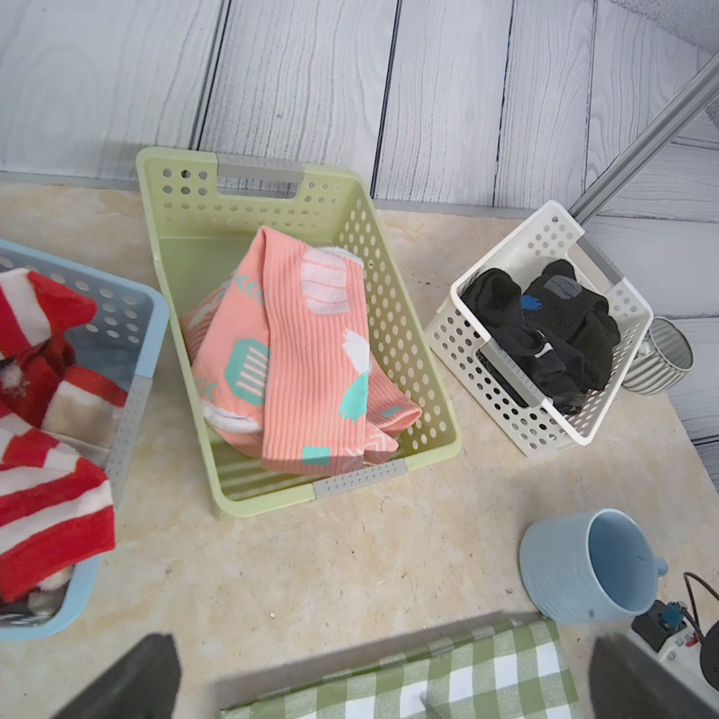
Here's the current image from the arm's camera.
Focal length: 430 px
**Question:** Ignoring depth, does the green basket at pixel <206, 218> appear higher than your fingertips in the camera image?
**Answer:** Yes.

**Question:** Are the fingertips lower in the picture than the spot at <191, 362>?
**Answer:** Yes.

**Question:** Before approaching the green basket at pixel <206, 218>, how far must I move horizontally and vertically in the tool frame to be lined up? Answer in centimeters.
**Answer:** Move 15.9 centimeters to the left and 5.2 centimeters up.

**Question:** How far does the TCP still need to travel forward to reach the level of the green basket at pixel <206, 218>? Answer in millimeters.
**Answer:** The green basket at pixel <206, 218>: 381 millimeters.

